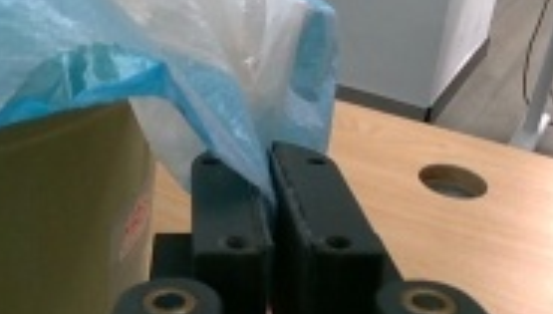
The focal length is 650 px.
In the real scene, the point at (533, 61) and the point at (405, 210) are separated by 225.1 centimetres, point to point.
The estimated depth of the point at (533, 61) from the camera is 251.0 centimetres.
The photo places the point at (405, 210) at a depth of 46.1 centimetres.
From the lens, the point at (428, 252) is about 42.3 centimetres away.
Measured from the camera, the farther of the point at (61, 162) and the point at (479, 207) is the point at (479, 207).
